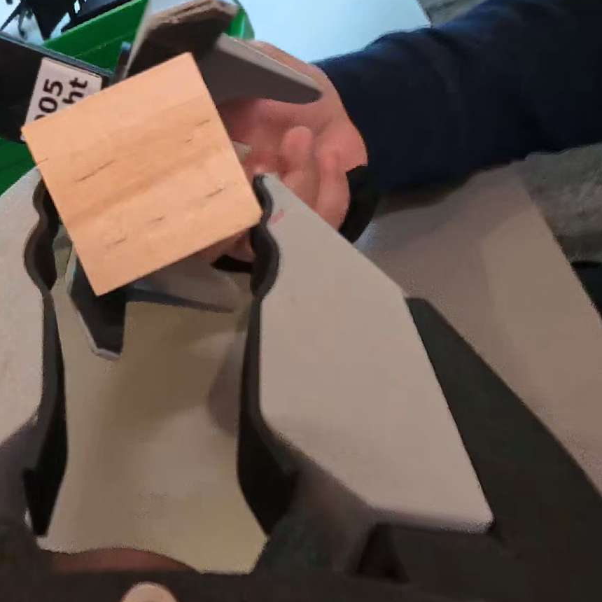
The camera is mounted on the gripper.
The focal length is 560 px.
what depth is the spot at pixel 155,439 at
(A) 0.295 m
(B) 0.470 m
A
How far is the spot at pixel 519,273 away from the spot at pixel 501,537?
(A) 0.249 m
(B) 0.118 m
A
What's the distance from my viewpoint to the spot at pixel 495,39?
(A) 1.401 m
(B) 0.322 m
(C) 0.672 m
B
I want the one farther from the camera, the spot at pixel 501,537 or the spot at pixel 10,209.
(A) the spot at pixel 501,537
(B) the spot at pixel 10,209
B
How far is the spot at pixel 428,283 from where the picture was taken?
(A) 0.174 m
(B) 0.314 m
B
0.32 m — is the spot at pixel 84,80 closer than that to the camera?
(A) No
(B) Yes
B
